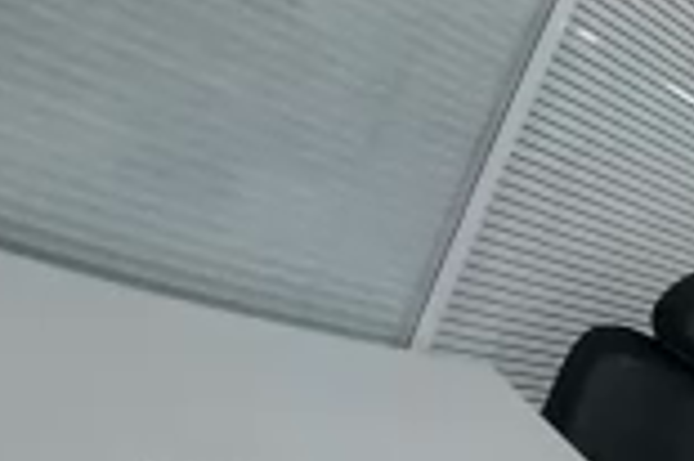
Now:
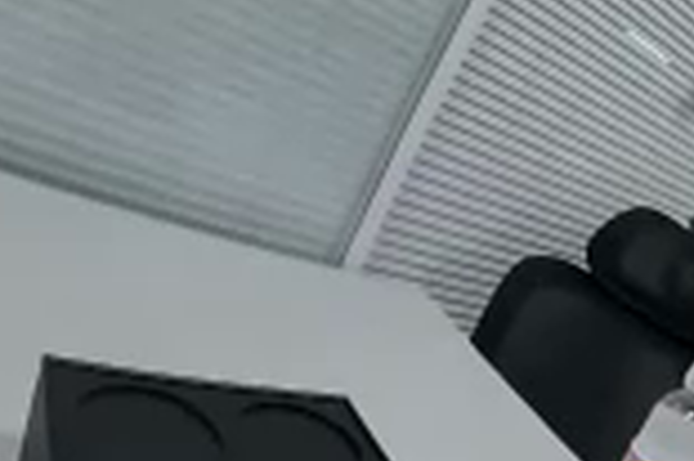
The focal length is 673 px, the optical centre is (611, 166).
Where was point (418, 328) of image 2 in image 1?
[489, 405]
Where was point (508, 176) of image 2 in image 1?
[569, 248]
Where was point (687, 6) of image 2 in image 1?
out of view
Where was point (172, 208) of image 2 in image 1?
[237, 297]
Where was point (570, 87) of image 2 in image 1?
[622, 152]
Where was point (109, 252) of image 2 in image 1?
[180, 347]
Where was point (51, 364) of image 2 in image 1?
out of view
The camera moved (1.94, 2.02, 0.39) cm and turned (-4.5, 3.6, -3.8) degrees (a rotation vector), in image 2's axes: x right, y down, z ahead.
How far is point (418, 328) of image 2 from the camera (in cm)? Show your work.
Match in image 1: (489, 405)
Lens distortion: too large to triangulate
Depth ≈ 86.8 cm
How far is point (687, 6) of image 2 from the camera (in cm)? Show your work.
Match in image 1: out of view, so can't triangulate
Depth ≈ 125.2 cm
